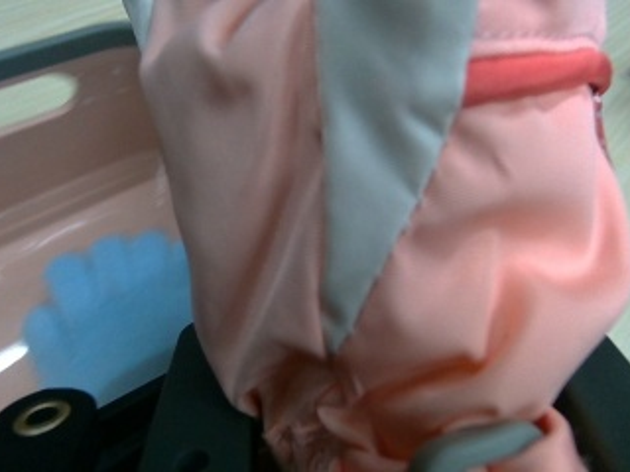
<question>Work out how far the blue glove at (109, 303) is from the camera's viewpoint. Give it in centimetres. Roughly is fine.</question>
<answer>23 centimetres</answer>
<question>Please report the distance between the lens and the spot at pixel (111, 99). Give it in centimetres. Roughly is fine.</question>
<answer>22 centimetres</answer>
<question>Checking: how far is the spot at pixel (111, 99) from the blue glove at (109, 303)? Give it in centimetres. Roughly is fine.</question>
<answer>11 centimetres</answer>
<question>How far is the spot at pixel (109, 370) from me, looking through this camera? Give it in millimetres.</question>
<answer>216 millimetres</answer>
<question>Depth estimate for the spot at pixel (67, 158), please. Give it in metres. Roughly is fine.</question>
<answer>0.24 metres</answer>
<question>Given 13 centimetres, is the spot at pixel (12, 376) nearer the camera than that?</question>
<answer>nope</answer>
